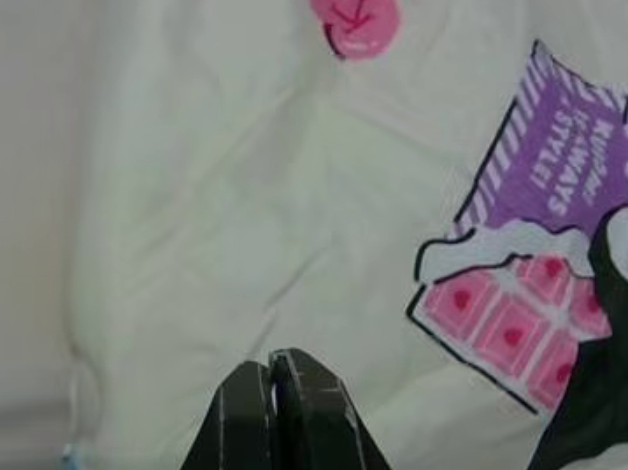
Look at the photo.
Input: So how far away from us is the spot at pixel (4, 370) in this picture in centimetres?
Output: I'd estimate 30 centimeters.
Input: Of the spot at pixel (574, 253) and the spot at pixel (334, 456), which sits deeper in the scene?
Output: That would be the spot at pixel (574, 253).
Input: I need to know if the spot at pixel (172, 262) is closer than 40 centimeters to the camera. Answer yes or no.
Output: Yes.
Input: Camera-to-spot at pixel (381, 227) range in centimetres?
Output: I'd say 33 centimeters.
Input: Does the spot at pixel (488, 374) lie beyond 10 centimeters of the camera? Answer yes or no.
Output: Yes.
